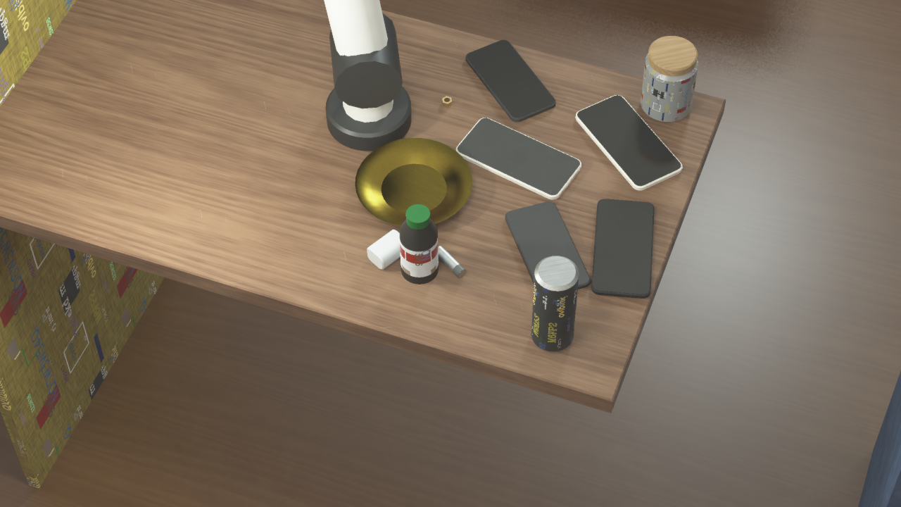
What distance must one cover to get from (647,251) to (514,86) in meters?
0.337

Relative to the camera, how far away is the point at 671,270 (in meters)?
3.193

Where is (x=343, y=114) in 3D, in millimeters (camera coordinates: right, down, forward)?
(-145, -189, 2373)

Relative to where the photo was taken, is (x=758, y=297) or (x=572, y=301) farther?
(x=758, y=297)

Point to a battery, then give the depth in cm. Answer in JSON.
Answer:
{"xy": [451, 263], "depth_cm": 224.1}

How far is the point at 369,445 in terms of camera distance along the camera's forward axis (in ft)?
9.731

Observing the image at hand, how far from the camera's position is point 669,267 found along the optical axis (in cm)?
319.8

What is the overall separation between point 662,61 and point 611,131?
0.399 ft

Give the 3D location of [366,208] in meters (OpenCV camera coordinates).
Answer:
(-0.110, -0.060, 2.292)

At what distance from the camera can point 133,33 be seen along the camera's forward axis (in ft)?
8.268

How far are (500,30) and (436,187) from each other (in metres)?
1.305

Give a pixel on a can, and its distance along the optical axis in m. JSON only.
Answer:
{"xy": [554, 303], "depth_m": 2.087}

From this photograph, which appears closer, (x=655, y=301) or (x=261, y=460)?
(x=261, y=460)

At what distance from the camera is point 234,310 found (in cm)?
314.2

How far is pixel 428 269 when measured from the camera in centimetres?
221.7

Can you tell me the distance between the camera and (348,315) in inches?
86.89

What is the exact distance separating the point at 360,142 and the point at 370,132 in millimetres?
22

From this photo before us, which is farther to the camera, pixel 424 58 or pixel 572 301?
pixel 424 58

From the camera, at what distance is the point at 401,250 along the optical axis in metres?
2.204
